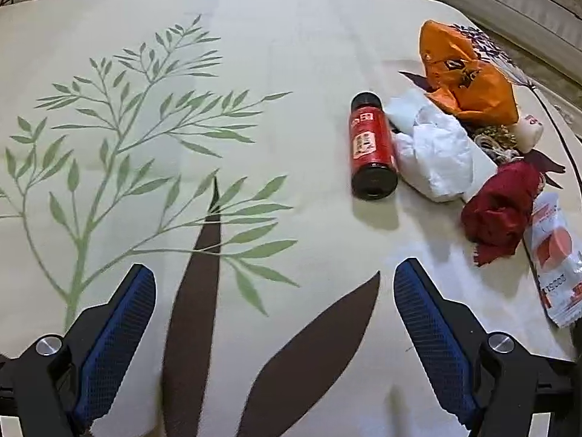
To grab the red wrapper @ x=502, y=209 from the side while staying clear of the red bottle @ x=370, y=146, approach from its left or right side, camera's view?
right
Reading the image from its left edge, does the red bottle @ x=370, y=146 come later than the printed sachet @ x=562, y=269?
no
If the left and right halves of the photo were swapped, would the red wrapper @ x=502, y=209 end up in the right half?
no
